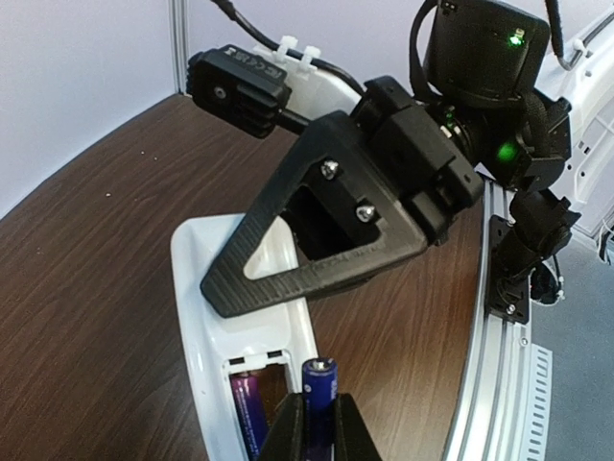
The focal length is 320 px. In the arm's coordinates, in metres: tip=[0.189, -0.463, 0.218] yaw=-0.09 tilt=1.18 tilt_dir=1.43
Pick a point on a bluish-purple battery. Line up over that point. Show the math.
Bluish-purple battery: at (318, 372)
Going straight down, the gripper lands at: (318, 407)
Offset right in the image ≈ -0.003 m
Offset up in the image ≈ 0.005 m
Image right, in the arm's axes = (cos(yaw), sin(yaw)) = (cos(-0.09), sin(-0.09)) = (0.996, -0.090)
Image up, in the arm's axes = (-sin(yaw), cos(yaw)) = (0.090, 0.996)
Move = offset right * image right + offset up * image up = -0.003 * (0.996, -0.090) + 0.005 * (0.090, 0.996) = (-0.003, 0.005) m
New position = tip + move = (0.189, -0.463) + (-0.003, 0.005) = (0.186, -0.458) m
Length of the move = sqrt((-0.003)^2 + 0.005^2) = 0.006 m
Lined up before the move (within 0.02 m)? 0.006 < 0.02, so yes
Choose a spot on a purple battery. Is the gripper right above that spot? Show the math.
Purple battery: at (246, 394)
Going straight down, the gripper lands at: (318, 407)
Offset right in the image ≈ -0.025 m
Offset up in the image ≈ 0.005 m
Image right, in the arm's axes = (cos(yaw), sin(yaw)) = (cos(-0.09), sin(-0.09)) = (0.996, -0.090)
Image up, in the arm's axes = (-sin(yaw), cos(yaw)) = (0.090, 0.996)
Move = offset right * image right + offset up * image up = -0.025 * (0.996, -0.090) + 0.005 * (0.090, 0.996) = (-0.024, 0.007) m
New position = tip + move = (0.189, -0.463) + (-0.024, 0.007) = (0.165, -0.456) m
Length of the move = sqrt((-0.024)^2 + 0.007^2) = 0.025 m
Lined up (within 0.02 m)? 0.025 >= 0.02, so no
